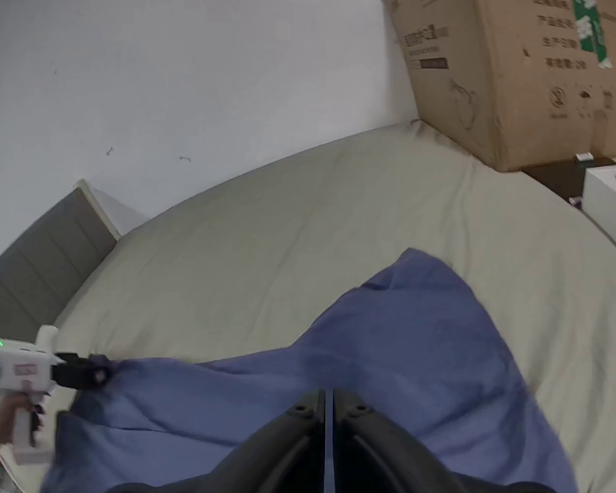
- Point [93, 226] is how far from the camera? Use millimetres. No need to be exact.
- 1115 millimetres
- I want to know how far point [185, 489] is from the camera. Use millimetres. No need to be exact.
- 47 millimetres
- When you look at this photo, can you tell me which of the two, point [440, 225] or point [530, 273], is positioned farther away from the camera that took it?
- Point [440, 225]
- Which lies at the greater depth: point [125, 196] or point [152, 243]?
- Point [125, 196]
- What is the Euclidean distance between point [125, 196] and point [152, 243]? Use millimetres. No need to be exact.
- 533 millimetres
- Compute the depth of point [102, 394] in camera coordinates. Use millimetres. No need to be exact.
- 320 millimetres
